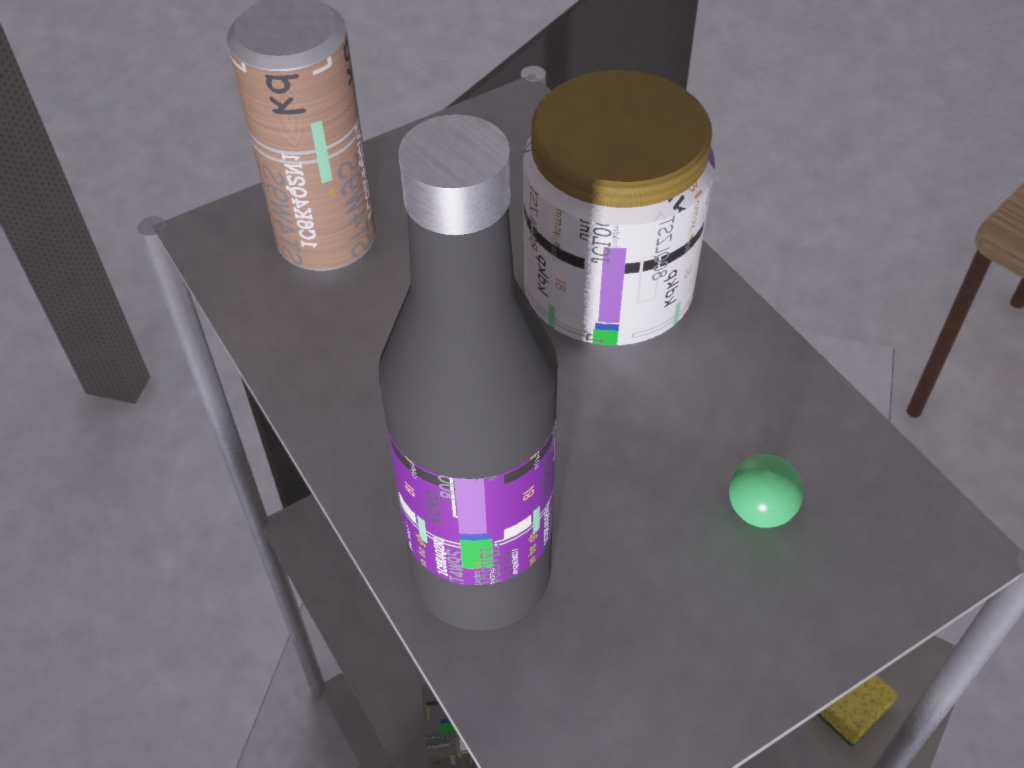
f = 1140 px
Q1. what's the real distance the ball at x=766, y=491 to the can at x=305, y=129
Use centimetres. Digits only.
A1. 26.1

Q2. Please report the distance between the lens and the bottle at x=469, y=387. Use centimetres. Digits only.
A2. 35.3

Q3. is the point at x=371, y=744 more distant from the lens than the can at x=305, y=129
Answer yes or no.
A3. Yes

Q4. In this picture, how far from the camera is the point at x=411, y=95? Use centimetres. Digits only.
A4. 273.6

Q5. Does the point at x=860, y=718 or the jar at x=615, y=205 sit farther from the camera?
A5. point at x=860, y=718

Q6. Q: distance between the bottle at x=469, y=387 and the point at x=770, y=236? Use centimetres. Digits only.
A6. 217.8

